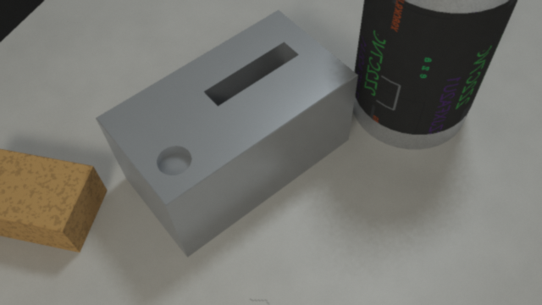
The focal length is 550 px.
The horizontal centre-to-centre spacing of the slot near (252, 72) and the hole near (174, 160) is 62 mm.
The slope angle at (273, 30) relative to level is 0°.
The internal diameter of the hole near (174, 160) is 16 mm.
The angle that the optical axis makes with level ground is 57°.
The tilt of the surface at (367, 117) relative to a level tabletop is 89°.
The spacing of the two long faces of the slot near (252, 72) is 12 mm.
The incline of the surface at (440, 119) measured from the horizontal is 90°.
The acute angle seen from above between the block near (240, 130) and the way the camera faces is 54°.
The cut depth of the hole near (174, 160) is 6 mm.
